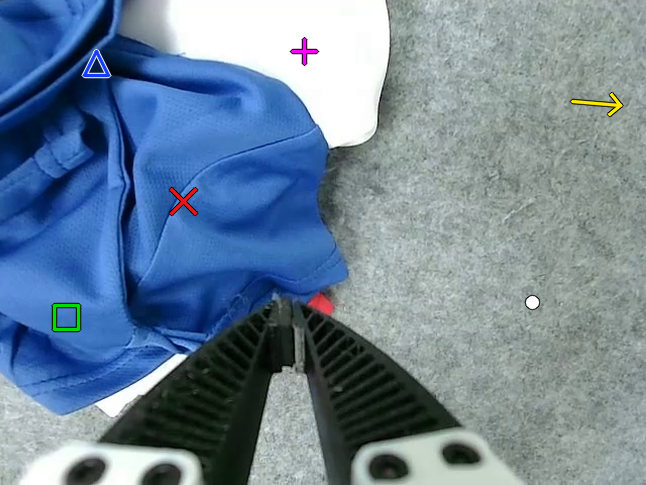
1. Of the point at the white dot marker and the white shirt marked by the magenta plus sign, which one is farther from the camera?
point at the white dot marker
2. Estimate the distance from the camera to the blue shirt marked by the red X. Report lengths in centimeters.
17.2
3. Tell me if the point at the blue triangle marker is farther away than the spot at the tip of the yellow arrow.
Nope
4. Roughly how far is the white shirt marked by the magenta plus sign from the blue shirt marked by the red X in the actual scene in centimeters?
7.9
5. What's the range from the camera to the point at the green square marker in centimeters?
16.2
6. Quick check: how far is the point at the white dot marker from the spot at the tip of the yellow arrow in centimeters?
11.3
